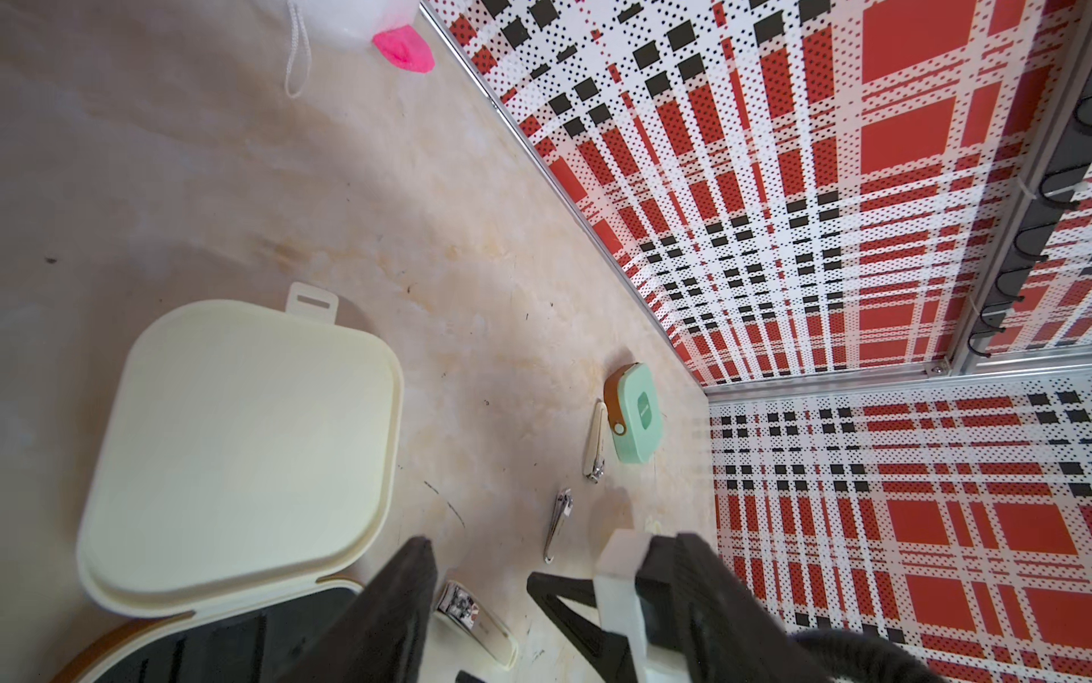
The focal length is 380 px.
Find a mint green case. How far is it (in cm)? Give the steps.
Location: (638, 442)
Opposite edges: (633, 463), (645, 365)
Span in pixels = sqrt((645 - 633)^2 + (463 - 365)^2) = 99 px
Real span ≈ 12.5 cm
Depth = focal length * real span / span in pixels = 380 * 12.5 / 99 = 48.0 cm
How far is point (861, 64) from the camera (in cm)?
35.1
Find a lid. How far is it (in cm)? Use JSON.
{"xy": [240, 494], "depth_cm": 15.1}
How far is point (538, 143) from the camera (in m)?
0.47
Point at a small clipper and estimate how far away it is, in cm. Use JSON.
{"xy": [460, 608], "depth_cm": 23.7}
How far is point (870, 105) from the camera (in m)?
0.38
